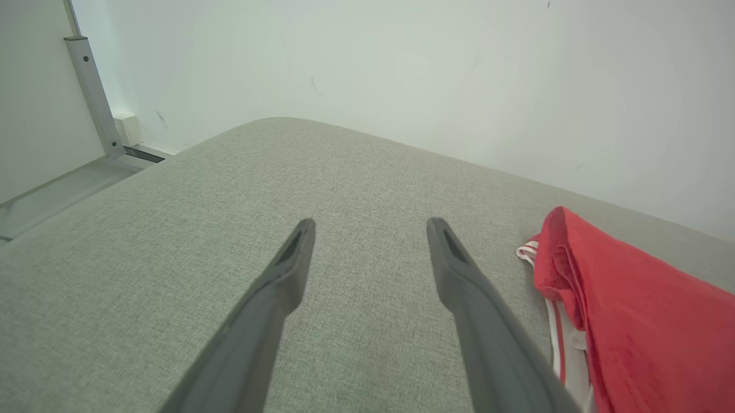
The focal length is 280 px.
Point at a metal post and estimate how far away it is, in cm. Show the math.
Location: (86, 86)
Edge pixels: (75, 36), (115, 158)
Size in pixels = √((115 − 75)² + (158 − 36)²) = 128 px
True size ≈ 29.1 cm
Distance from the camera = focal length × true size ÷ size in pixels = 280 × 29.1 ÷ 128 = 63.7 cm
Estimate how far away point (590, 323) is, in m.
0.175
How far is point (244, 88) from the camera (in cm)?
65.8
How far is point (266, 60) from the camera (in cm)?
61.0
